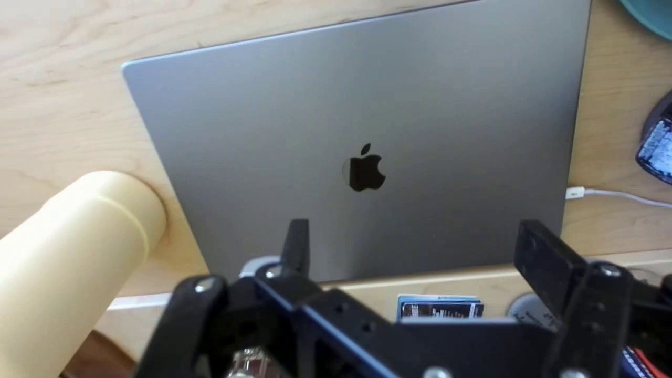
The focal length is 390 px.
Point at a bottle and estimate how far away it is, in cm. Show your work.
Position in the image: (100, 246)
Endpoints: (9, 233), (107, 307)
Apparent size = sqrt((107 - 9)**2 + (307 - 233)**2) = 123 px
Physical size ~ 8.5 cm
Depth = focal length * physical size / apparent size = 390 * 8.5 / 123 = 27.0 cm
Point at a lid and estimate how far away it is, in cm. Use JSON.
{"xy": [445, 95], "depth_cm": 30.7}
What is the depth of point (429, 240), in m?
0.38
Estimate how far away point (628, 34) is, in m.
0.29
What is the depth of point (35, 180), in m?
0.36
